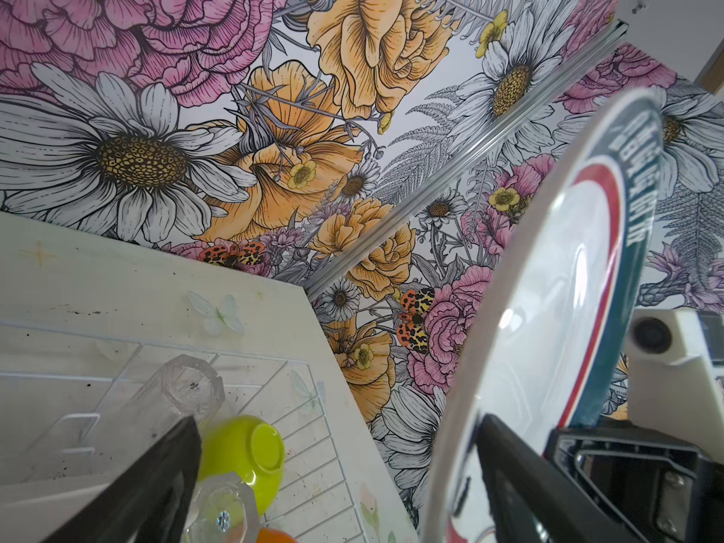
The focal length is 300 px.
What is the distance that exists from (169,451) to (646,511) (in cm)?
23.1

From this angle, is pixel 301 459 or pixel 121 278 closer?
pixel 121 278

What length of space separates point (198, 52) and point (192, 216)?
0.824 feet

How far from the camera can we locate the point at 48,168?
0.339 metres

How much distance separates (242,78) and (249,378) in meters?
0.425

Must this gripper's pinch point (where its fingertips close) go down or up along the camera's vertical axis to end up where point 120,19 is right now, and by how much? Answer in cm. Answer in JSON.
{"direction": "up", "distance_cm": 28.4}

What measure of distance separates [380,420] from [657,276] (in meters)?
0.649

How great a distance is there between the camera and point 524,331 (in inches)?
4.64

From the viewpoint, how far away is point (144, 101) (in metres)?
0.341

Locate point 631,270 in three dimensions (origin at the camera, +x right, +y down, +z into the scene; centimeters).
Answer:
(13.2, -0.1, 16.0)

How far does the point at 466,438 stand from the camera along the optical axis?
8.1 cm

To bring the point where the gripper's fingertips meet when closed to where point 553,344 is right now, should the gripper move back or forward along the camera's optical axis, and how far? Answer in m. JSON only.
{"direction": "forward", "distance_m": 0.046}

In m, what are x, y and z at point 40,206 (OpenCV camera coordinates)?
(-0.420, -0.079, 0.365)

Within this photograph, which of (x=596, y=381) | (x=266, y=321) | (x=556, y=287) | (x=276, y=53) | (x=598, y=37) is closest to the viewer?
(x=556, y=287)

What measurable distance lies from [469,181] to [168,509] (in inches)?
33.20

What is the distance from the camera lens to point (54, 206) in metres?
0.374

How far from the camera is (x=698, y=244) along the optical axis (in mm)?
613

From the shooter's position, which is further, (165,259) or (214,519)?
(165,259)

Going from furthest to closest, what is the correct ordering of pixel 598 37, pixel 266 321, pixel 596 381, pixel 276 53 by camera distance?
pixel 598 37
pixel 266 321
pixel 276 53
pixel 596 381

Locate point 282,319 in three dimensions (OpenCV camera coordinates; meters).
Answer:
(-0.186, 0.102, 0.693)

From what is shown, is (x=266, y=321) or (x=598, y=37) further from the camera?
(x=598, y=37)

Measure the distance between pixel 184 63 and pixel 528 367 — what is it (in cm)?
43.5

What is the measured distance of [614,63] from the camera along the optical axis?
0.713m

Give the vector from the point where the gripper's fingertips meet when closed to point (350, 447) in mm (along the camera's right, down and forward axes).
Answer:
(-18, 285, 533)

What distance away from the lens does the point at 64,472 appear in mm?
260

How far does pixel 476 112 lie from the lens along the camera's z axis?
2.314 ft

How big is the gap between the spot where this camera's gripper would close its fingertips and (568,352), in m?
0.121
